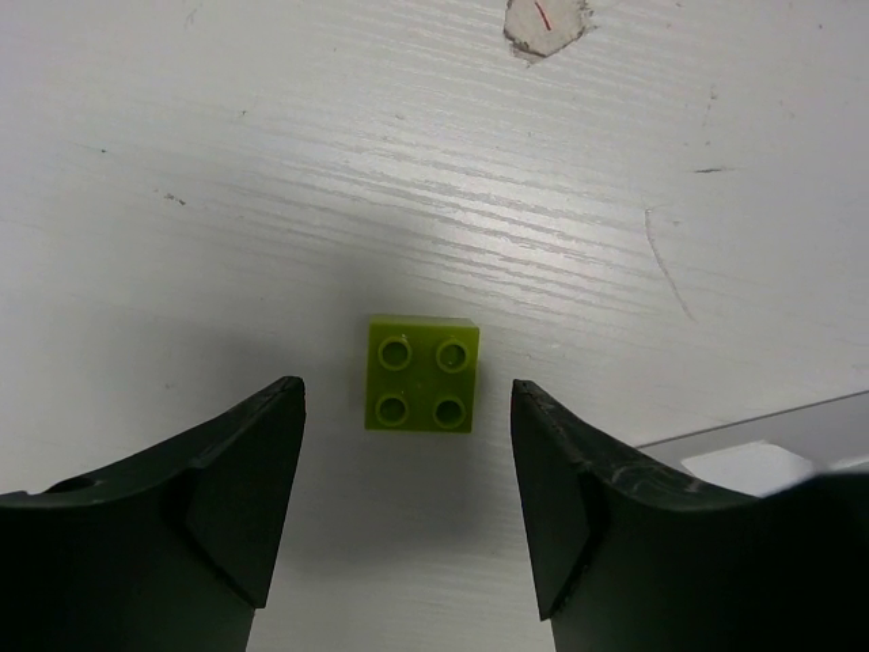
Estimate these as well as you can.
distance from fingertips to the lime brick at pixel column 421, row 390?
roughly 0.006m

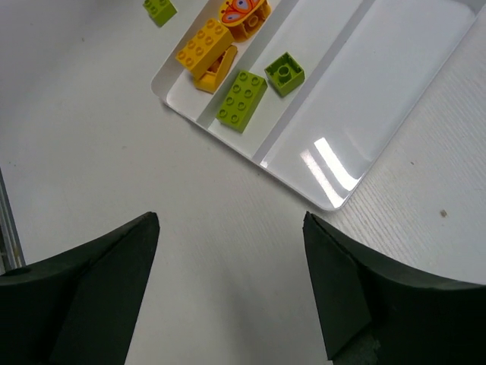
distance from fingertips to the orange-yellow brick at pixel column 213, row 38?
roughly 0.260m

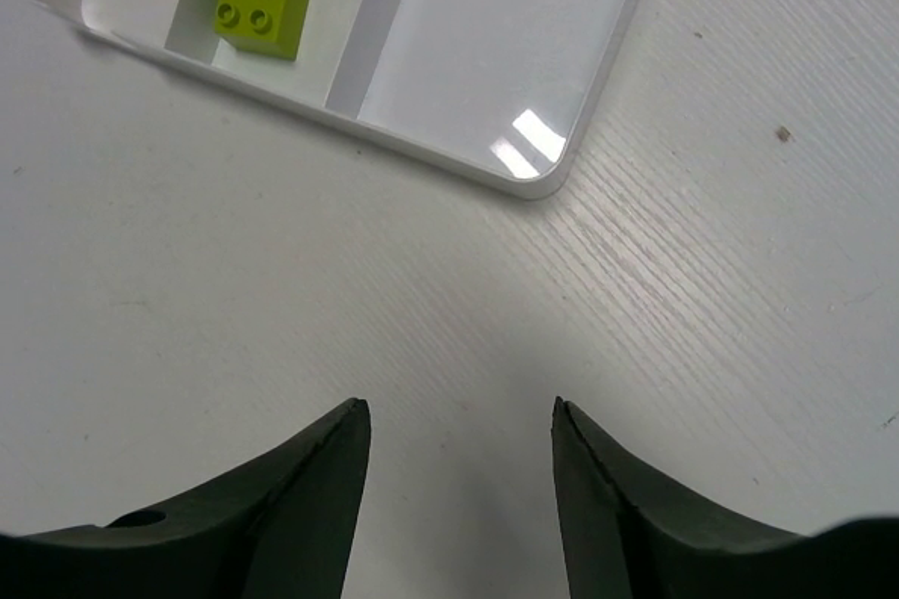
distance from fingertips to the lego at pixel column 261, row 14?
roughly 0.219m

